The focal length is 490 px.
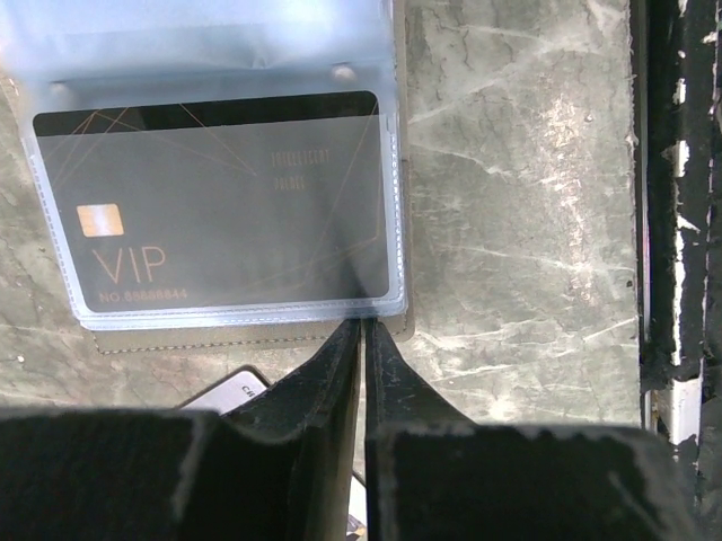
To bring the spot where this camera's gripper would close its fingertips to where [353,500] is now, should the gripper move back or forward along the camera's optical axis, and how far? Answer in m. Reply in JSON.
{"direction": "forward", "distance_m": 0.039}

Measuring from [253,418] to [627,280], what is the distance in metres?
0.13

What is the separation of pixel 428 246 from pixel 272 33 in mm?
71

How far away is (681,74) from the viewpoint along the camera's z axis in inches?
4.85

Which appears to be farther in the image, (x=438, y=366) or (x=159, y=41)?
(x=438, y=366)

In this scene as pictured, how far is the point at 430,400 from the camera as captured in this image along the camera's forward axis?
0.09m

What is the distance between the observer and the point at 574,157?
5.27 inches

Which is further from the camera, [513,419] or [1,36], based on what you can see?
[513,419]

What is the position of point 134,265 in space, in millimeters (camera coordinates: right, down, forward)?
(-61, -1, 135)

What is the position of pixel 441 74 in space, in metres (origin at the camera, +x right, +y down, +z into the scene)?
(0.021, -0.051, 0.127)

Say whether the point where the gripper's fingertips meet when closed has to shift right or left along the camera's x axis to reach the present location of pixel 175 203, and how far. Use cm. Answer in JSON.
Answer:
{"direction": "left", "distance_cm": 4.9}

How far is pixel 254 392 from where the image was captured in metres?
0.17

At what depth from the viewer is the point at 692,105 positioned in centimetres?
12.6

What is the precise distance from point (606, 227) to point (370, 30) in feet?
0.29

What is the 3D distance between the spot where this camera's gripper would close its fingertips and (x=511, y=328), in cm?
4.9

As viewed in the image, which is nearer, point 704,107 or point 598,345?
point 704,107

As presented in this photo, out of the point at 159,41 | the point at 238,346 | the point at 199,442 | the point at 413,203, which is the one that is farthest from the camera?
the point at 238,346

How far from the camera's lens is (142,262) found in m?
0.13

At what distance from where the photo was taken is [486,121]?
0.430 ft

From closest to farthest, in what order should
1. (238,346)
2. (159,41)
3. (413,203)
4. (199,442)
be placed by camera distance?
(199,442) → (159,41) → (413,203) → (238,346)

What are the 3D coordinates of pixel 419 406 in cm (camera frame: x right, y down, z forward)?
(1.0, 2.3, 8.2)

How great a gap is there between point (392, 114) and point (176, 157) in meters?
0.06

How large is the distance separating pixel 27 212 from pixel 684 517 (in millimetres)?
171

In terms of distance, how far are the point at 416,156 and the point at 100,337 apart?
0.12 meters

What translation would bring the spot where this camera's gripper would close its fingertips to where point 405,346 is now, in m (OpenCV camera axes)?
(0.014, 0.007, 0.012)

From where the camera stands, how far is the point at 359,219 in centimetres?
12.8

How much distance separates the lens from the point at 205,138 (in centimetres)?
12.2
